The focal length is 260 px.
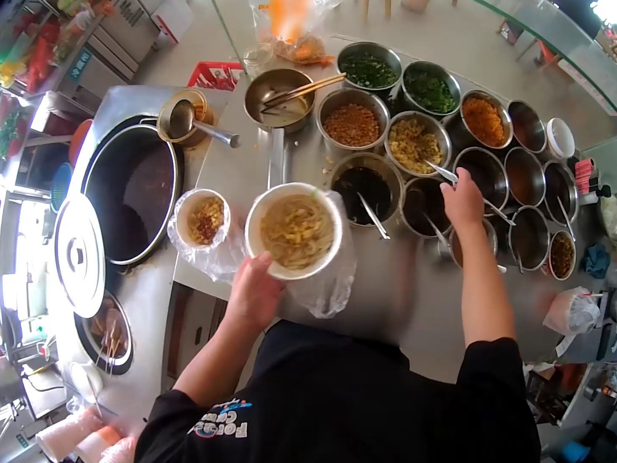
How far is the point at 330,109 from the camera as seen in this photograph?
0.570m

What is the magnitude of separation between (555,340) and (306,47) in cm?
115.8

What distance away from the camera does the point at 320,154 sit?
25.84 inches

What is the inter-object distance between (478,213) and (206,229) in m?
0.527

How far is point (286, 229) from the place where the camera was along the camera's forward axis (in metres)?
0.377

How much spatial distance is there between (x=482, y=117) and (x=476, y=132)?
4.8 cm

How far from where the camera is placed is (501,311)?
0.305 meters

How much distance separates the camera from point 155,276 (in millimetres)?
626

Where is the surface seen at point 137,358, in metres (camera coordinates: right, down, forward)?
(-0.544, 0.387, 0.624)

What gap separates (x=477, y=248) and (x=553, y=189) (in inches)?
19.16

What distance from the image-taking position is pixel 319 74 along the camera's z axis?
63.9cm

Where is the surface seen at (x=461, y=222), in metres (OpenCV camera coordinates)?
(0.258, -0.017, 0.390)

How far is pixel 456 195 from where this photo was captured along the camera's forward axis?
409 mm

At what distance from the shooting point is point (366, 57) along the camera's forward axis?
1.790 ft

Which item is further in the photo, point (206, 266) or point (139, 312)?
point (139, 312)

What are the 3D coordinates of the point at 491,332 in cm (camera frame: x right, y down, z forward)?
(27.1, 15.1, 30.1)

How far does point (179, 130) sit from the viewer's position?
0.634m

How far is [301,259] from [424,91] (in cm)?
50.9

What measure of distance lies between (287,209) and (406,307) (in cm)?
54.2
